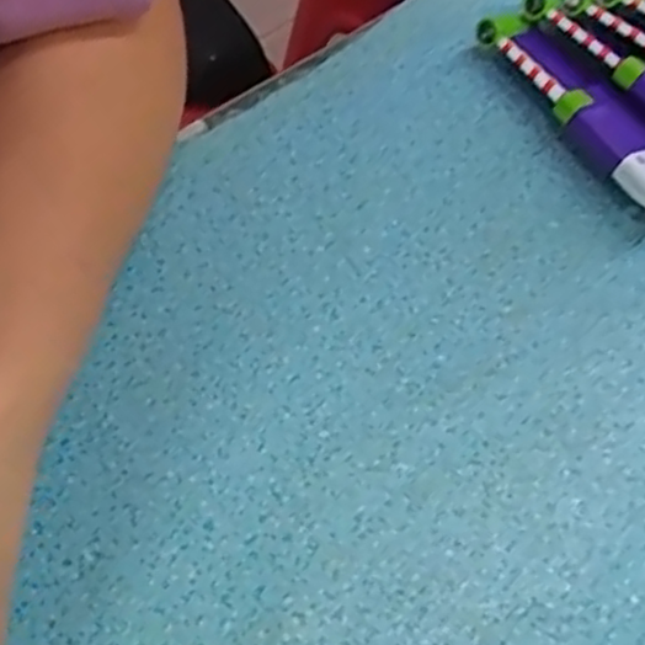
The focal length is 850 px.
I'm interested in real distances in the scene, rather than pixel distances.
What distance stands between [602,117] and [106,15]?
0.680ft

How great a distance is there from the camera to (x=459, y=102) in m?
0.392

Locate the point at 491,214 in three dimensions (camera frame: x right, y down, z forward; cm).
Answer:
(6.9, -4.3, 35.8)

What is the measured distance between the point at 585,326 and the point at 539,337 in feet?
0.067

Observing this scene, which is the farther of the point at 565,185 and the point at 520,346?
the point at 565,185

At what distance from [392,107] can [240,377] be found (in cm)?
15.2

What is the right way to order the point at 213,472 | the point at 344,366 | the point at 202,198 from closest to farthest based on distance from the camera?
the point at 213,472, the point at 344,366, the point at 202,198

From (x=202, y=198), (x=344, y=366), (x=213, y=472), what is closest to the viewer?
(x=213, y=472)

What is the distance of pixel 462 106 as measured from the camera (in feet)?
1.282

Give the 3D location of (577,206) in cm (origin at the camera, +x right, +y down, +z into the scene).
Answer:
(10.6, -4.8, 36.7)

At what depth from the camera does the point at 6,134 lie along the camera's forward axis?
0.249 meters

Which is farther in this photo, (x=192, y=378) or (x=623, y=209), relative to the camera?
(x=623, y=209)

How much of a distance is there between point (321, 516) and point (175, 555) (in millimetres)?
50

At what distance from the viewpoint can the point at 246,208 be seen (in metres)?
0.346

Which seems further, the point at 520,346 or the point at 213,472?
the point at 520,346

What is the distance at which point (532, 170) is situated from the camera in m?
0.374

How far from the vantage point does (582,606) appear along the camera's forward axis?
273mm

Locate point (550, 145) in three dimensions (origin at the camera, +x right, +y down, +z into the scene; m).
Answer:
(0.098, -0.075, 0.381)

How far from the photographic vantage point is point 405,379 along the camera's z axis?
31.1 centimetres

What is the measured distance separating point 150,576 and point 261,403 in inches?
2.85

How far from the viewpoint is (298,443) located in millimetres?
293

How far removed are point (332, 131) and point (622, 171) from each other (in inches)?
4.69

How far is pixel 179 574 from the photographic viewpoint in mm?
263
